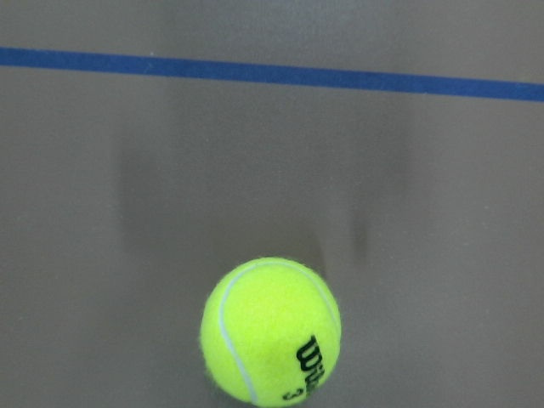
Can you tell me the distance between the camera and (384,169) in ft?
0.748

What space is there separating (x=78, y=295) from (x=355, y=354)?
6.64 inches

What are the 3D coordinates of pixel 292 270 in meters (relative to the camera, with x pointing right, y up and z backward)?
(0.010, -0.033, -0.187)

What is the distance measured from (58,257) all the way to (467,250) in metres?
0.241

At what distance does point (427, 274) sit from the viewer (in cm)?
23.4

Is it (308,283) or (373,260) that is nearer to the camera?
(308,283)

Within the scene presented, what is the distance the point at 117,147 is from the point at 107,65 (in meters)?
0.046

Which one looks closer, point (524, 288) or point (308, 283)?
point (308, 283)

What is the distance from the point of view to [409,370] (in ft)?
0.783

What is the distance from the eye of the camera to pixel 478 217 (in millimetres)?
232

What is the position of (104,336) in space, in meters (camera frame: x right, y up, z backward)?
(-0.099, -0.079, -0.233)

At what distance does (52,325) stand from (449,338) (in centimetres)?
23.8

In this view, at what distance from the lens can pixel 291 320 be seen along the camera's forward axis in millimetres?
169

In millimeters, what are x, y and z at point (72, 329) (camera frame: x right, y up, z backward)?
(-118, -75, -232)

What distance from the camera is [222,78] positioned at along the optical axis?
0.727ft

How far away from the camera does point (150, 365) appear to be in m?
0.235

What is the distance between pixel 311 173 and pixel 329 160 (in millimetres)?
13

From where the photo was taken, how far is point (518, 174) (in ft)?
0.754

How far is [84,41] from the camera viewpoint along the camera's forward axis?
0.716 ft

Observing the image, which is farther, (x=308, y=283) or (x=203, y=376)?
(x=203, y=376)

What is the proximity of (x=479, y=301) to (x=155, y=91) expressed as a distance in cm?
22.7
